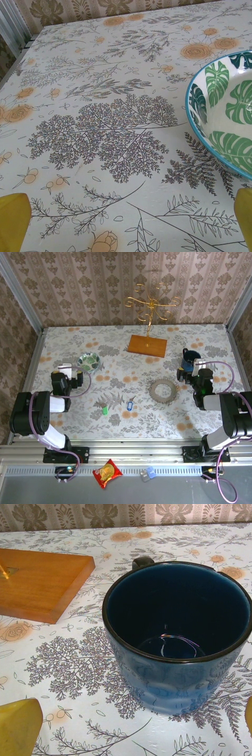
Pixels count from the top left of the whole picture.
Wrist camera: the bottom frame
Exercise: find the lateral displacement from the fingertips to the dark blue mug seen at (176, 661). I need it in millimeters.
right: 15 millimeters
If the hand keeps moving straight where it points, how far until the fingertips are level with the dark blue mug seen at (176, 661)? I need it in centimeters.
1.1 centimeters
